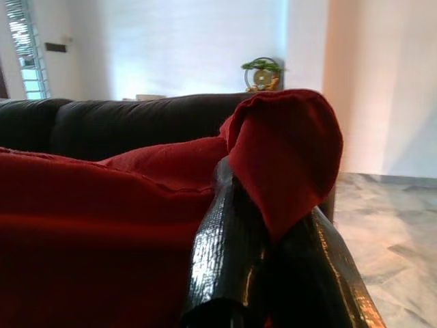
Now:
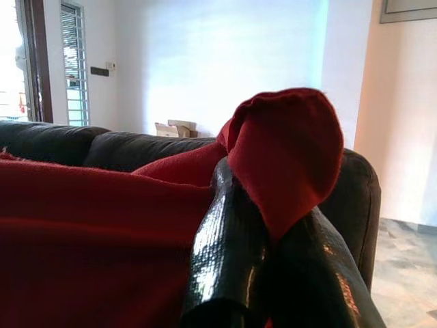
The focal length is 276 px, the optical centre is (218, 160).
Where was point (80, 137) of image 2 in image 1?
[44, 109]
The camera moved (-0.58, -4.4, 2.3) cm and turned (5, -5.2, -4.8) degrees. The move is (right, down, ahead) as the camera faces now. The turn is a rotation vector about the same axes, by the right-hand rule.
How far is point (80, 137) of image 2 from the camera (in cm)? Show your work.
Same point in image 1: (44, 109)
Lens distortion: small
Without the rotation = (44, 109) rotated by (-5, 5.2, 4.8) degrees = (83, 123)
Parallax in y = 123 - 137 = -14 px
Pixels from centre = 123 - 160 = -37 px
Depth = (focal length * move down - pixels from centre * move ahead) / parallax = (276 * (-4.4) - (-37) * 2.3) / (-14) = (-1214.4 - (-85.1)) / (-14) = -1129.3 / (-14) = 80.7 cm
